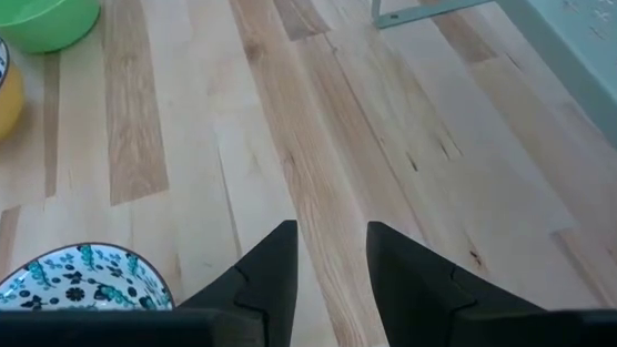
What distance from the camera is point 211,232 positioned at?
25.4 centimetres

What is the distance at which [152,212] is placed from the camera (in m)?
0.264

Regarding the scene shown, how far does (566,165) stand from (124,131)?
1.134ft

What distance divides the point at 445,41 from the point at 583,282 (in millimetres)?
216

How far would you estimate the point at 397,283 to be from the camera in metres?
0.082

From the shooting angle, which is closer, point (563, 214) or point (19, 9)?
point (563, 214)

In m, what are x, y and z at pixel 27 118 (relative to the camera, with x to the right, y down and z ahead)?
(-0.256, -0.051, 0.316)

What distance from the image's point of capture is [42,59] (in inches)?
13.86

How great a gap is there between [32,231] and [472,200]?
324 mm

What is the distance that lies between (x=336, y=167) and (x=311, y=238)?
58 mm

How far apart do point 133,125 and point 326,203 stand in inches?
7.11

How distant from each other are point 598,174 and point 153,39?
39.6 cm

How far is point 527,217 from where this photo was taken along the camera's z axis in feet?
0.804

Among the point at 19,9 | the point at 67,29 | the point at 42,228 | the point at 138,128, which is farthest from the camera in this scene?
the point at 19,9

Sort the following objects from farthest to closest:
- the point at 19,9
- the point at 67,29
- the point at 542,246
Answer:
the point at 19,9 > the point at 67,29 > the point at 542,246

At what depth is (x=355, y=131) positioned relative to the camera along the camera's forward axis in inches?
11.30

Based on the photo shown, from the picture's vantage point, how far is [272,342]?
0.065 m

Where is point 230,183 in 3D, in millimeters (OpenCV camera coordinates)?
(-60, 8, 272)

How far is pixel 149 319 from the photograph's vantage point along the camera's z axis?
0.035 m

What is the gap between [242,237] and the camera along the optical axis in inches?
9.87

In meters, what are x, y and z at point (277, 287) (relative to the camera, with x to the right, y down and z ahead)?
(-0.006, 0.022, 0.068)

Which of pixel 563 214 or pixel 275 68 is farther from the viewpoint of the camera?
pixel 275 68

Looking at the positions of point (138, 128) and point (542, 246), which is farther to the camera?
point (138, 128)
